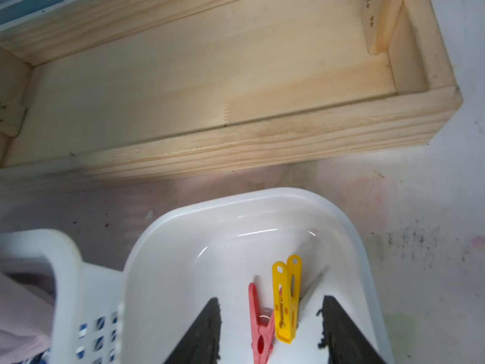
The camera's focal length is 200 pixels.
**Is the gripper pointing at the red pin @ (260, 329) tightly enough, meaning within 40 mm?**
no

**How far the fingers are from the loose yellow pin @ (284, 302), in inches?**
2

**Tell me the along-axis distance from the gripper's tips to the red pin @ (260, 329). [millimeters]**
34

